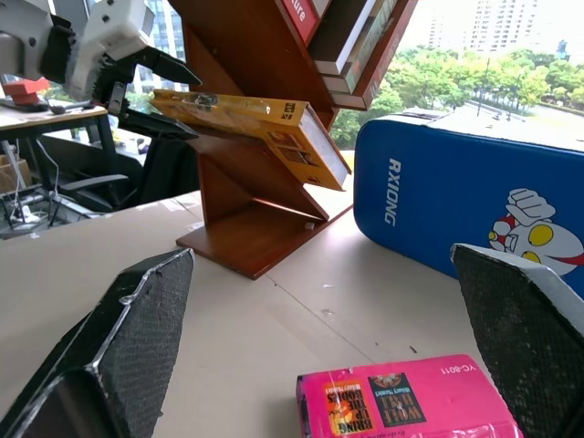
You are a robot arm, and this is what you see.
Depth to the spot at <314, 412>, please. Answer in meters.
0.265 meters
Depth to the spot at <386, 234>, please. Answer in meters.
0.493 meters
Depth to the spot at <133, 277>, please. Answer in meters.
0.074 meters
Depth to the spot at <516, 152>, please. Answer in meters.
0.353 meters
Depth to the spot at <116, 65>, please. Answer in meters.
0.343 meters
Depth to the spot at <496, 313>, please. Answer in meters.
0.080 meters
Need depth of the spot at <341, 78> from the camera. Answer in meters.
0.462 meters
